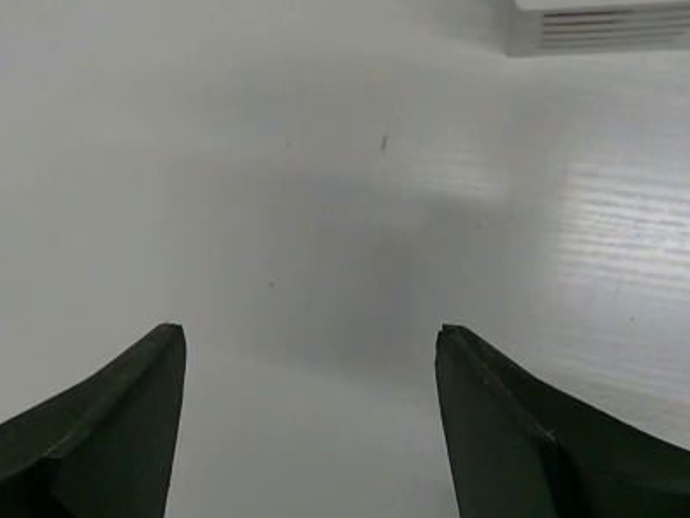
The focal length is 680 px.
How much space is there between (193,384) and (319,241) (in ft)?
0.330

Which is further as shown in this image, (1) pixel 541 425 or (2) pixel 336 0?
(2) pixel 336 0

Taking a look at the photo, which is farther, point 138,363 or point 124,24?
point 124,24

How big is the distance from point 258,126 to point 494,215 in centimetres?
11.9

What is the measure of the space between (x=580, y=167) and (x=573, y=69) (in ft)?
0.137

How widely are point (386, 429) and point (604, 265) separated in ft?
0.409

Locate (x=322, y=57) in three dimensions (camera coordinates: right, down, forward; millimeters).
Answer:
(-10, -94, 313)

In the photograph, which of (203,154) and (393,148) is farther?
(203,154)

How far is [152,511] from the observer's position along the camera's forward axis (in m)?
0.118

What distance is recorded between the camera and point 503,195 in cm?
30.1

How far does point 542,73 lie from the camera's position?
292mm

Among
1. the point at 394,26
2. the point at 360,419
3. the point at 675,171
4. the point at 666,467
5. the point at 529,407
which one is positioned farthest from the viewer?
the point at 360,419

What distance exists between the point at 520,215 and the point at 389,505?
0.495 ft

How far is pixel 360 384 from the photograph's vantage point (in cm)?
32.6

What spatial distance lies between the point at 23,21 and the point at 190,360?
0.200m

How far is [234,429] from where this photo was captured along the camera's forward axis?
0.344 metres

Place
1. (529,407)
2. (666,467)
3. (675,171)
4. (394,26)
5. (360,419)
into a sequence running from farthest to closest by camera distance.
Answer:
1. (360,419)
2. (394,26)
3. (675,171)
4. (529,407)
5. (666,467)

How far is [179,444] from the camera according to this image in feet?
1.156

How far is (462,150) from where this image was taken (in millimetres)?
303

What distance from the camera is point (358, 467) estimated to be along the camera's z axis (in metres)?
0.331

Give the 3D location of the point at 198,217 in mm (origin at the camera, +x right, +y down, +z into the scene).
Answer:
(-73, -21, 337)

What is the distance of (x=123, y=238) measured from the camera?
0.348 metres

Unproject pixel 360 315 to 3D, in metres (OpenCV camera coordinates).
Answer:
(0.007, 0.027, 0.323)
